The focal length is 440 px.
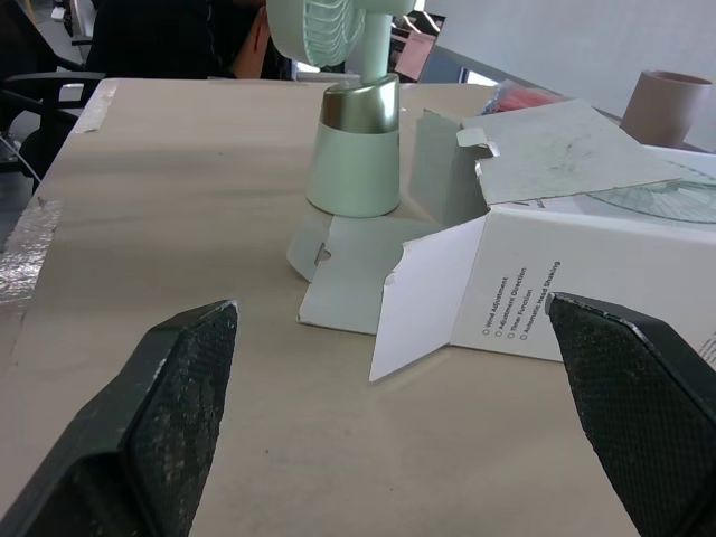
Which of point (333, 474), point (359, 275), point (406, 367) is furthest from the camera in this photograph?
point (359, 275)

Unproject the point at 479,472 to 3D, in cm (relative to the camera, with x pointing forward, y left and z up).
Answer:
(17.9, -4.9, -8.3)

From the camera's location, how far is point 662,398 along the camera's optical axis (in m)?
0.066

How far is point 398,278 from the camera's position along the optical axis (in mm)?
179

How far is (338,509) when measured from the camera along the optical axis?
0.163 m

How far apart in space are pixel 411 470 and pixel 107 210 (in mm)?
287

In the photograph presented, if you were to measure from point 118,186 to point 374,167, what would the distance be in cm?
21.3

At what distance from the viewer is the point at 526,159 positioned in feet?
0.756

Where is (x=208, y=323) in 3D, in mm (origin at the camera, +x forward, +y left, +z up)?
(83, 29, -10)

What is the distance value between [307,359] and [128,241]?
0.164m

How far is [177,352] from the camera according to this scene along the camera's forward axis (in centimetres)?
7.1

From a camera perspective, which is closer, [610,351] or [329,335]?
[610,351]

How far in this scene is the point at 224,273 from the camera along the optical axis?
10.85 inches

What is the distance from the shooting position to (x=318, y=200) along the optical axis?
357mm

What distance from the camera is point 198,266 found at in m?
0.279

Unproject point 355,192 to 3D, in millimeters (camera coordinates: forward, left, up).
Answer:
(342, 4, 60)

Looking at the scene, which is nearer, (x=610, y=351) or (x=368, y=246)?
(x=610, y=351)

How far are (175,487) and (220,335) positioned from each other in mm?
30

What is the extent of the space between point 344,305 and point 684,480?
20.6cm

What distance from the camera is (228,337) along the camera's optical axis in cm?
9.4

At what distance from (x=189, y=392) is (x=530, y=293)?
18.3cm

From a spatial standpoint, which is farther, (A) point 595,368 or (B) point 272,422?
(B) point 272,422

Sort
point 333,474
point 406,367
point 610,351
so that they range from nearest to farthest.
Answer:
point 610,351
point 333,474
point 406,367
